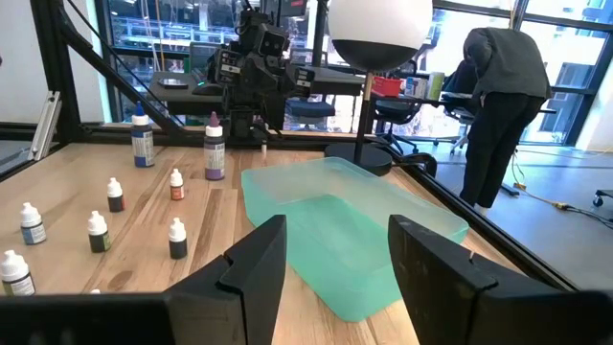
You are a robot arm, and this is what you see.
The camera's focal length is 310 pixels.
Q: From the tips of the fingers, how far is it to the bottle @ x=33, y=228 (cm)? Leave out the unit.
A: 40.4
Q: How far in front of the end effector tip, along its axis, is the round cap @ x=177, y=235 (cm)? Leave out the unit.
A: 20.3
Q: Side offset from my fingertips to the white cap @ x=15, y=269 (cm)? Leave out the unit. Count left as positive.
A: 27.1
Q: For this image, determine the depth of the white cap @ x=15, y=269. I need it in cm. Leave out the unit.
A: 27.2
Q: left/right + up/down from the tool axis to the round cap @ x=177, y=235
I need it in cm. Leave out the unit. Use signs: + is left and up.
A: (15.9, -12.9)
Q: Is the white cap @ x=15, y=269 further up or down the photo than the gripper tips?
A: down
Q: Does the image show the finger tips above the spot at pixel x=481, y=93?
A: no
